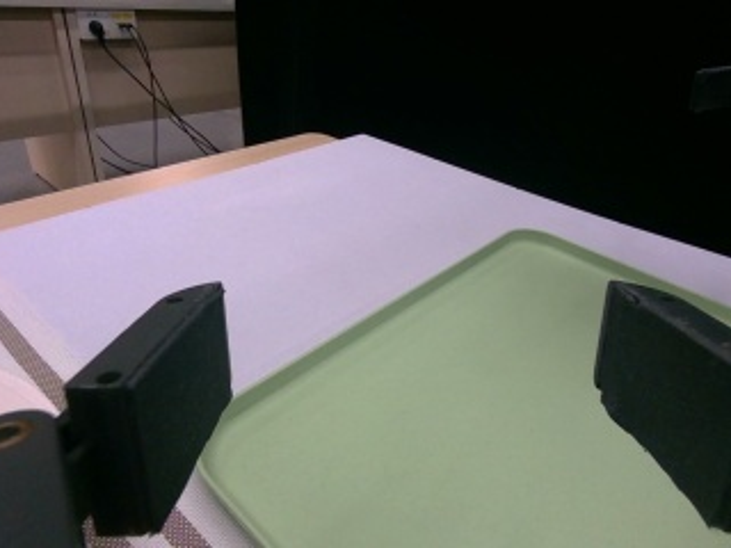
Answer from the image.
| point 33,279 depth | 14.4 inches |
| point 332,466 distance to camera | 10.0 inches |
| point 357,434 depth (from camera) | 10.8 inches |
